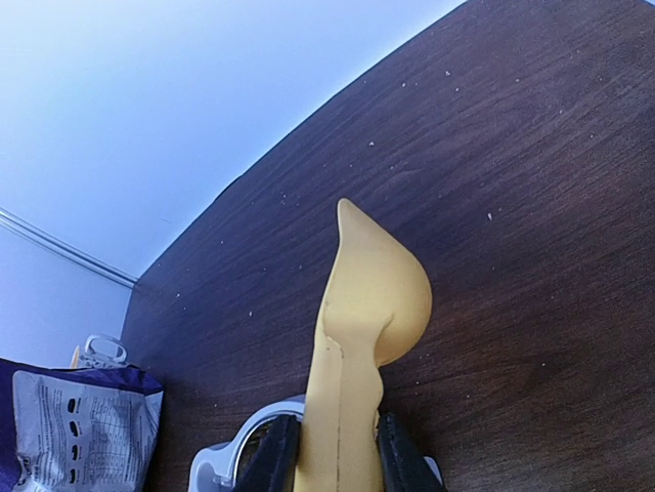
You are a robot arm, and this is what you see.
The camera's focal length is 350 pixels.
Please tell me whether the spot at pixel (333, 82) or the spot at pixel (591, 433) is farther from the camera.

the spot at pixel (333, 82)

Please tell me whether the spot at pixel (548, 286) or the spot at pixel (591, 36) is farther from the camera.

the spot at pixel (591, 36)

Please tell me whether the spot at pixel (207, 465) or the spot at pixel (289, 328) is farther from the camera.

the spot at pixel (289, 328)

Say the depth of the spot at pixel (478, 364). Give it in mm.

roughly 183 millimeters

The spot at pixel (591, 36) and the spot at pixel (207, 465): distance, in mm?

roughly 492 millimeters

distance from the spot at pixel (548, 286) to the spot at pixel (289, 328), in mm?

roughly 224 millimeters

